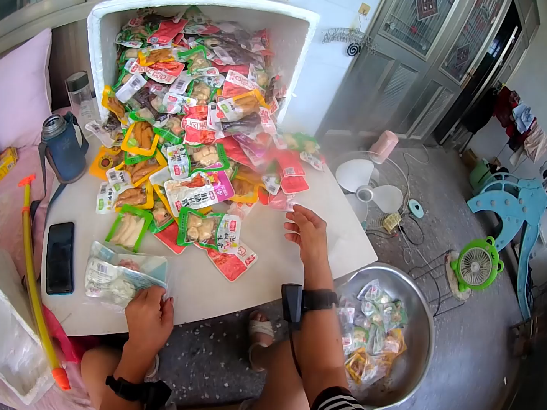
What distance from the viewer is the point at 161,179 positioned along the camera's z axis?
1.543 feet

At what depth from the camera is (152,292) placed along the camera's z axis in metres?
0.314

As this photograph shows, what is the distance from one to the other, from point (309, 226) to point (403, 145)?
194.2 centimetres

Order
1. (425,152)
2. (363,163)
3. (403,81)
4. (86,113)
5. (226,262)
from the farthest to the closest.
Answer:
(425,152), (403,81), (363,163), (86,113), (226,262)

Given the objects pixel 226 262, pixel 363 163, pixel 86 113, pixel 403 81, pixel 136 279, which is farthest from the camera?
pixel 403 81

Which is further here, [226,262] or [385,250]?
[385,250]

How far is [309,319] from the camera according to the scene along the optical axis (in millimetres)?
376

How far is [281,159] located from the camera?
58.5 centimetres

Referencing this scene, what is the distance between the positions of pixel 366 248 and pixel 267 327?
0.469 m

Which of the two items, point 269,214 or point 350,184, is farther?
point 350,184

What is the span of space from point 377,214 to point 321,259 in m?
1.059

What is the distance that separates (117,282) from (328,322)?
0.377 m

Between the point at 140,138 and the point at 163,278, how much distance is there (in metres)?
0.309

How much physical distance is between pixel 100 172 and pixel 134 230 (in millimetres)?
180

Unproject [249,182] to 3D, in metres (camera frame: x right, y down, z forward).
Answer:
(-0.054, -0.051, 0.537)

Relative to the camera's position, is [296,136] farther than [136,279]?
Yes

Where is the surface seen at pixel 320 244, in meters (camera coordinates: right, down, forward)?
(0.085, 0.070, 0.416)

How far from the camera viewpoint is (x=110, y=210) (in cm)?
42.0

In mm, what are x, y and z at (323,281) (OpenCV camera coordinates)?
(89, 136, 394)

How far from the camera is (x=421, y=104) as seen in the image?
149.8 cm

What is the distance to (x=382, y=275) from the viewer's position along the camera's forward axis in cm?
99.3

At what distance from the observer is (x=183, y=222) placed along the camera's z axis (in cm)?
43.3

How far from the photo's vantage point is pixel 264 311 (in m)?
0.828
